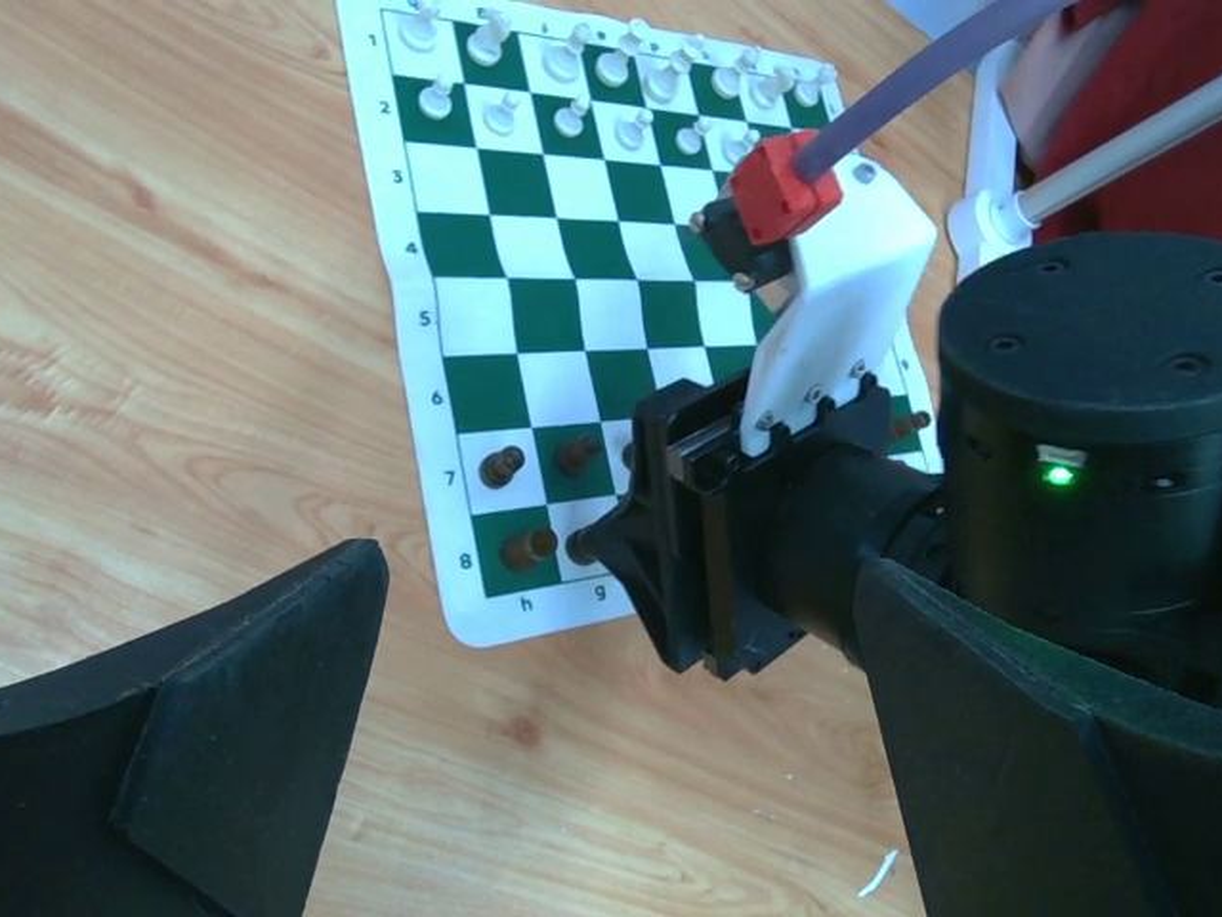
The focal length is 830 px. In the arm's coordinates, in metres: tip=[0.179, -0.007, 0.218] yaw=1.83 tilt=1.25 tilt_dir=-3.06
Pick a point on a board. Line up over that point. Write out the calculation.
Board: pixel (568, 304)
Going straight down, the gripper lands at: (372, 665)
Error right in the picture ≈ 0.075 m
Error up in the picture ≈ 0.181 m
Picture right, in the arm's axes = (cos(yaw), sin(yaw)) = (cos(1.83), sin(1.83)) = (-0.256, 0.967)
Picture up, in the arm's axes = (-sin(yaw), cos(yaw)) = (-0.967, -0.256)
Move = error right · picture right + error up · picture up = 0.075 · (-0.256, 0.967) + 0.181 · (-0.967, -0.256) = (-0.194, 0.026) m
New position = tip + move = (0.179, -0.007) + (-0.194, 0.026) = (-0.015, 0.019) m
Length of the move = √((-0.194)² + 0.026²) = 0.196 m
Lined up before the move (within 0.02 m)? 0.196 ≥ 0.02, so no
